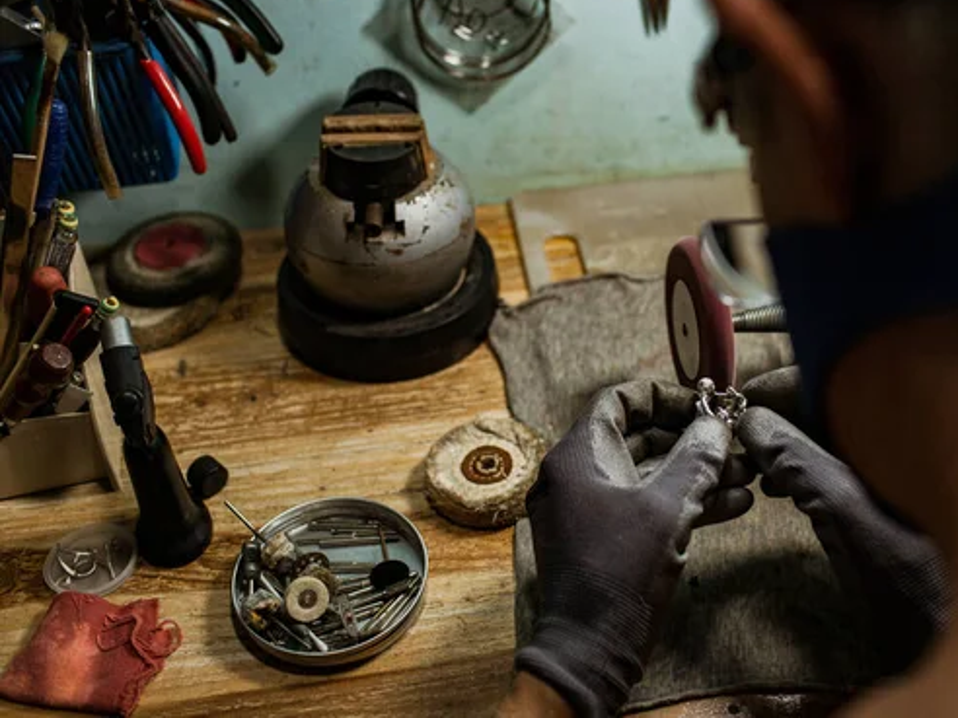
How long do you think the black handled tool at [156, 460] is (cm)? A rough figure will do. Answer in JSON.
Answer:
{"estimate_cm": 15}
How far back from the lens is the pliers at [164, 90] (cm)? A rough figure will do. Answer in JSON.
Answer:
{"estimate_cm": 95}
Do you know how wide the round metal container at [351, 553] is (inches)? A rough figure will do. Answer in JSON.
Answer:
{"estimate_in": 4}
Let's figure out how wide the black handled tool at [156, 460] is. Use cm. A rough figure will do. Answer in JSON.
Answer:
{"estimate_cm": 5}
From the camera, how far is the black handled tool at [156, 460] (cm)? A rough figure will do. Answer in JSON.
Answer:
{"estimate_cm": 91}
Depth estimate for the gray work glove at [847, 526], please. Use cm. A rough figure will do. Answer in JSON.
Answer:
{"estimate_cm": 86}
